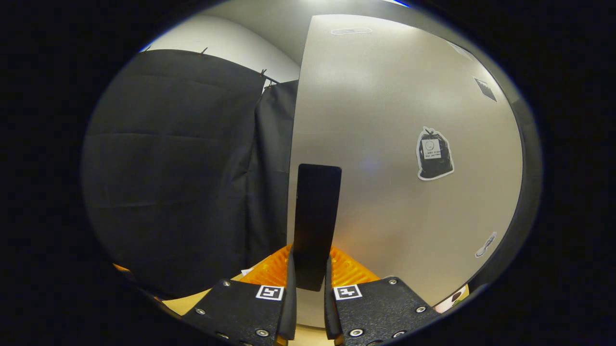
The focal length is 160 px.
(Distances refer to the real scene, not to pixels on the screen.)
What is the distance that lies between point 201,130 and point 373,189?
0.84 metres

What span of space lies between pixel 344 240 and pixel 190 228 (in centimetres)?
79.9

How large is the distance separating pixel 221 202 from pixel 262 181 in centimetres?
26.4

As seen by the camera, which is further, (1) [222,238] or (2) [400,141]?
(1) [222,238]

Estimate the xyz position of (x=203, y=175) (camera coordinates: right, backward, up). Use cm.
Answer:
(-54.0, -65.9, 0.8)

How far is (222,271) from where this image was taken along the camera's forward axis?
0.63 m

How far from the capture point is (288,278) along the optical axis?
0.272 ft

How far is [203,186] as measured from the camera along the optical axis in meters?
0.66

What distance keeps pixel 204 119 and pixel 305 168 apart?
82.6cm

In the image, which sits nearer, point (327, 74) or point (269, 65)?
point (327, 74)

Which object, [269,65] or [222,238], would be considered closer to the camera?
[222,238]

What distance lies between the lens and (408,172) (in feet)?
0.41

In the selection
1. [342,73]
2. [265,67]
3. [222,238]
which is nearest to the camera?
[342,73]

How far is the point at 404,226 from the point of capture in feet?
0.42

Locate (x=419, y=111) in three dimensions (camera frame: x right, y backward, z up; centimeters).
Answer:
(11.4, -11.5, 7.6)

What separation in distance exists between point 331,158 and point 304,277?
134 millimetres

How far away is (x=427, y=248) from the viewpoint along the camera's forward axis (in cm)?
11.7

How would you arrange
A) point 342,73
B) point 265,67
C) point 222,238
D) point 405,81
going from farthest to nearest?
1. point 265,67
2. point 222,238
3. point 342,73
4. point 405,81

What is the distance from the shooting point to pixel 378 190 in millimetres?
136

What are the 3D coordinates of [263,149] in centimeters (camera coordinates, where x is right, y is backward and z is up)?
(-24.7, -81.0, 16.8)

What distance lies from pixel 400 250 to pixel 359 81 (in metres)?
0.22

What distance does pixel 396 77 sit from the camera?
11.8 centimetres

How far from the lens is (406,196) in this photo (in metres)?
0.13
